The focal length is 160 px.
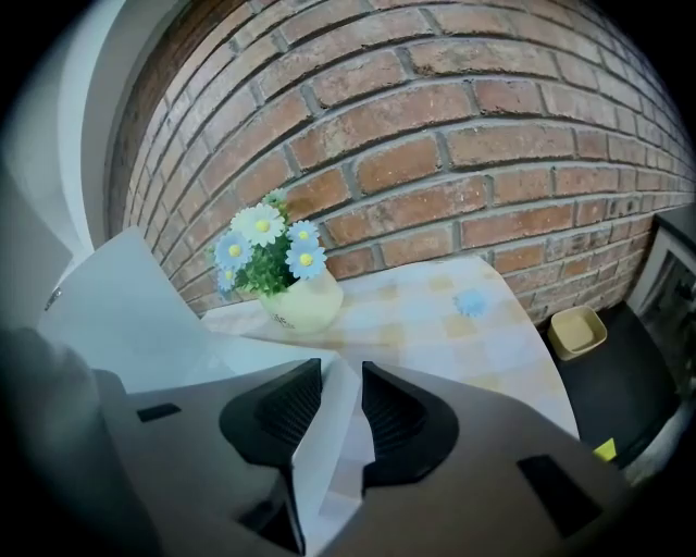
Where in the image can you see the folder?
(326, 435)

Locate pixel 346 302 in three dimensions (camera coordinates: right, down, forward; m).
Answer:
(-0.001, 0.035, 0.247)

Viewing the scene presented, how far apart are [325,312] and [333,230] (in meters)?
0.123

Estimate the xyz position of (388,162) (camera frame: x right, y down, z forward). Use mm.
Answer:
(52, -145, 174)

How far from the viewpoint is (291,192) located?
216mm

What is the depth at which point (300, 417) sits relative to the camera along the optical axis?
7.9 cm

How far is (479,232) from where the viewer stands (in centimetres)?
19.8

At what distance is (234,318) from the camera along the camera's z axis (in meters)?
0.361

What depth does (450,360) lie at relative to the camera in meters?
0.127

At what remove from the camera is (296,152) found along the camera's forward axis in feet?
0.596

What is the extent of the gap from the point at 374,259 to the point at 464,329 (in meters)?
0.162

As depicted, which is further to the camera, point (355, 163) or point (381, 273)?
point (381, 273)

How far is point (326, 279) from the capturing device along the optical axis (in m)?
0.228

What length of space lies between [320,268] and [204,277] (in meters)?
0.441

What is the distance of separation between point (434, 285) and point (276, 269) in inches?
7.89

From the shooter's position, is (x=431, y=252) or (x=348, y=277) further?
(x=348, y=277)

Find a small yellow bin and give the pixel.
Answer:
(576,330)

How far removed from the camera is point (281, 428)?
2.37 inches

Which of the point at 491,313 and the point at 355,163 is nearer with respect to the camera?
the point at 491,313
